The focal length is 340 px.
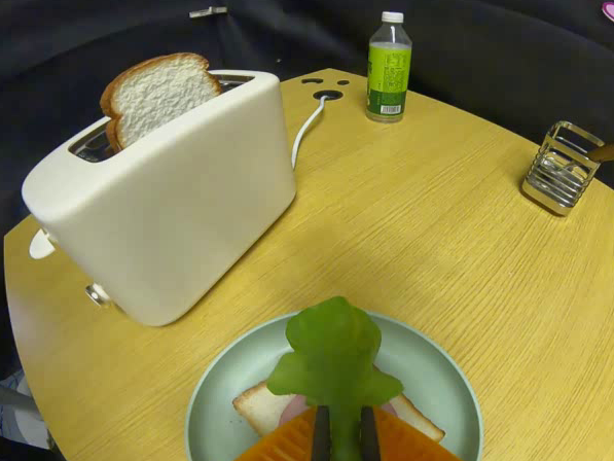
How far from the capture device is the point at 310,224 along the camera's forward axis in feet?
1.172

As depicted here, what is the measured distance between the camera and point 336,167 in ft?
1.407

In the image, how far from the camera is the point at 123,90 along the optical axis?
193 mm

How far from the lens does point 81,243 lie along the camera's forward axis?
178mm

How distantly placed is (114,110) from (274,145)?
0.143 meters

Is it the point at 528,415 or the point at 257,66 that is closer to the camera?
the point at 528,415

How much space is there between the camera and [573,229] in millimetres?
322

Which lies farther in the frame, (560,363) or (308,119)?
(308,119)

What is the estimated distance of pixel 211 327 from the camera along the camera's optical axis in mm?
276

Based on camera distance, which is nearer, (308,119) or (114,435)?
(114,435)

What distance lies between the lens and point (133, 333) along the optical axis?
0.277 metres

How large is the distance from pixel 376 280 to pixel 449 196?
16.8 centimetres

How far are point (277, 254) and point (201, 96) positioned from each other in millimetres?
184

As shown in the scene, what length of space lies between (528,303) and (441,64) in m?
0.553

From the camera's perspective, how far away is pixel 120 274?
0.213 m

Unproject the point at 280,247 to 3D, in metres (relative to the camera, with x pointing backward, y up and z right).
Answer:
(-0.337, -0.019, -0.027)

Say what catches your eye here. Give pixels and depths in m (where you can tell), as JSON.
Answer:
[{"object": "toaster", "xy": [175, 214], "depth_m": 0.231}, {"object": "leafy greens", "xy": [334, 356]}, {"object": "plate", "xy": [217, 410], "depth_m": 0.196}, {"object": "bread", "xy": [259, 406], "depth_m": 0.190}]

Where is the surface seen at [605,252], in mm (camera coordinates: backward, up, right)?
(-290, -14, 357)
